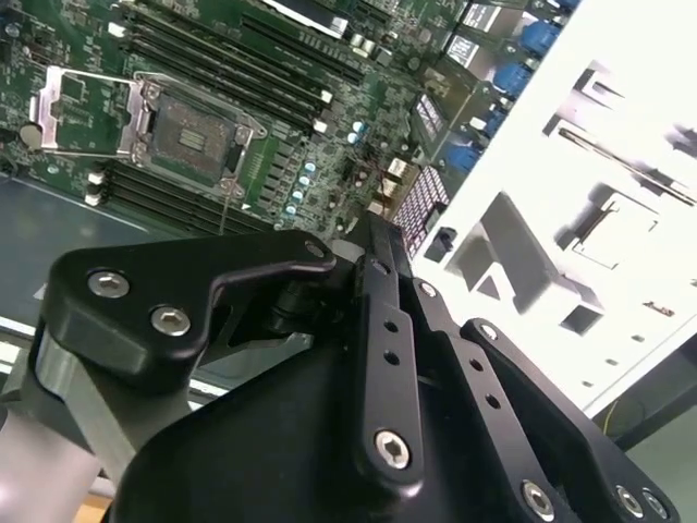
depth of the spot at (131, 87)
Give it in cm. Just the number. 30.4
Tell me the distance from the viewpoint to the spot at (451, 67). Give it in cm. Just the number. 26.6
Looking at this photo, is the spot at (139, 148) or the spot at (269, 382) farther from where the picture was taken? spot at (139, 148)
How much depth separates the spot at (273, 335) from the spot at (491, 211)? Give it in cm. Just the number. 25.6
